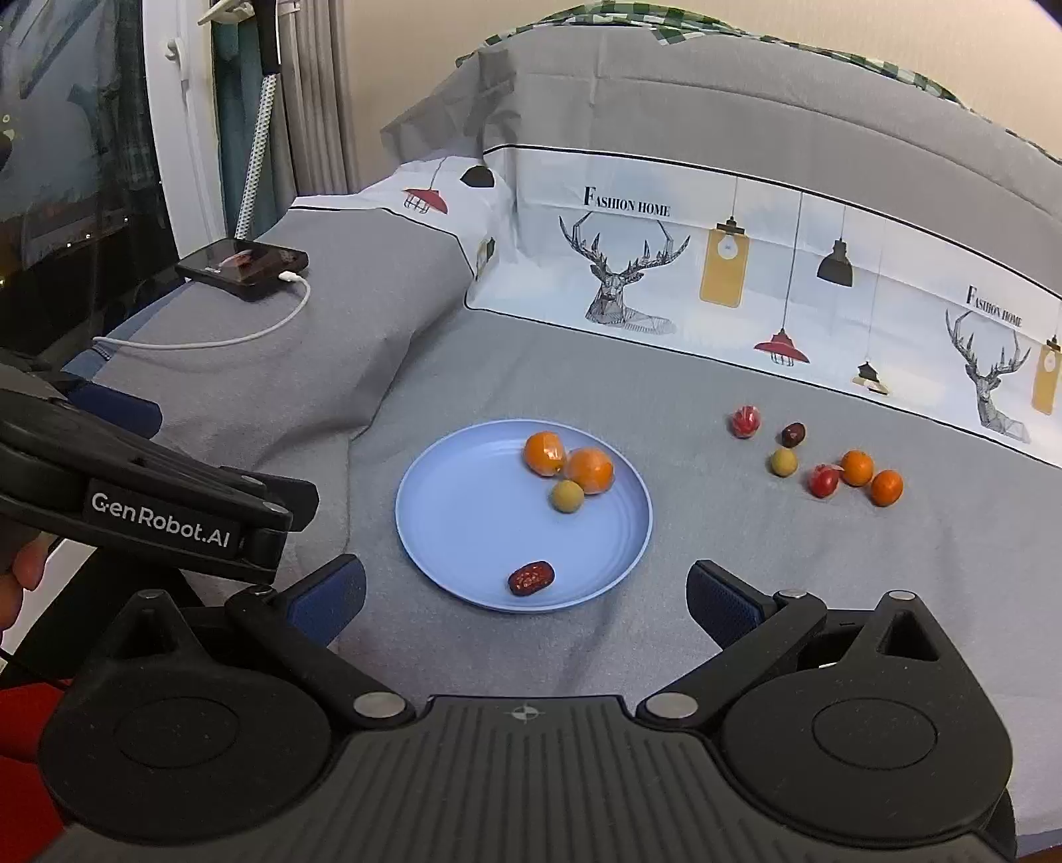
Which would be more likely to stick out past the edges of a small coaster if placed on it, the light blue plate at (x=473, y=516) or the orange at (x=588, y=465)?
the light blue plate
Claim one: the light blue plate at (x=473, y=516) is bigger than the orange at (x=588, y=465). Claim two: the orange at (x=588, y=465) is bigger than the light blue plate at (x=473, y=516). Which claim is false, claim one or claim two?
claim two
